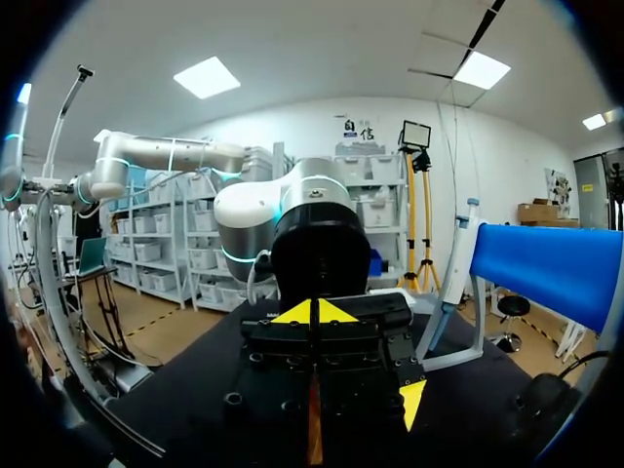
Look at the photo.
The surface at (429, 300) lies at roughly 0.53 m from the camera.
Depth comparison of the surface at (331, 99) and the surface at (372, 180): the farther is the surface at (331, 99).
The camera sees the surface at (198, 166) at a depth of 0.54 m.
